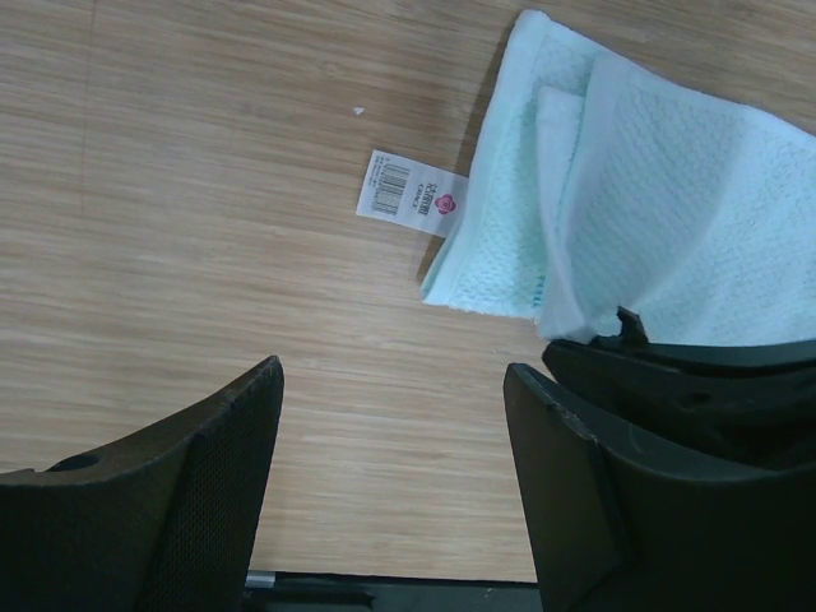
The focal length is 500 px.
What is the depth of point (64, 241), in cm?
22.3
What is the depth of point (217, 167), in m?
0.216
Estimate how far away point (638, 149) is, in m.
0.220
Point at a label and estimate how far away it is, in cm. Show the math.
Location: (411, 194)
Edges: (363, 181), (463, 207)
Span in the image = sqrt((463 - 363)**2 + (207 - 181)**2) = 103 px
Actual span ~ 4.8 cm
Distance from the camera = focal length * actual span / span in the image = 500 * 4.8 / 103 = 23.3 cm
